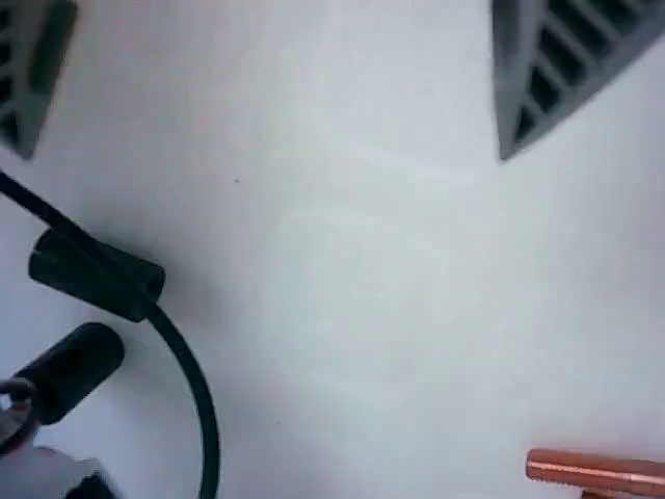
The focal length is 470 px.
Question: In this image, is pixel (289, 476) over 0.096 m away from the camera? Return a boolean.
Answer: true

